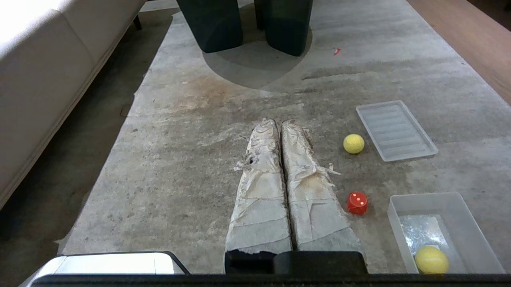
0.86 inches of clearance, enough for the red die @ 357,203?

No.

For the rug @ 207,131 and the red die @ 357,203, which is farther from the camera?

rug

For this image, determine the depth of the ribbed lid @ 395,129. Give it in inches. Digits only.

35.8

